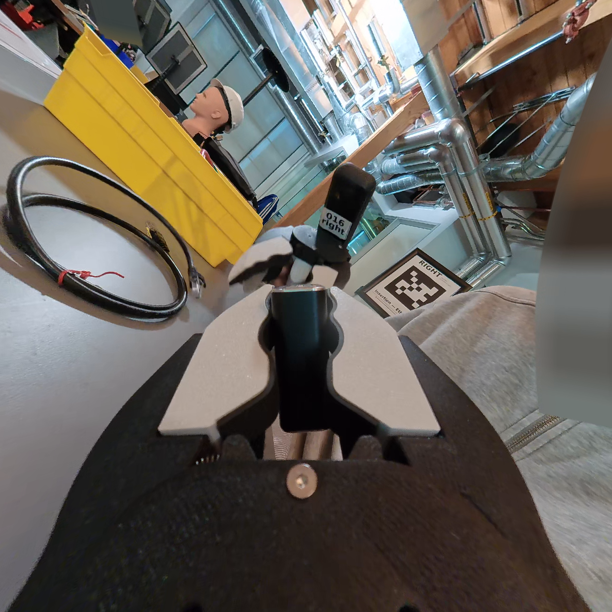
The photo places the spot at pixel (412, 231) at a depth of 3.7 meters.
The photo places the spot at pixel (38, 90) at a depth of 0.3 meters.
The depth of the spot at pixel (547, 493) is 0.2 meters.
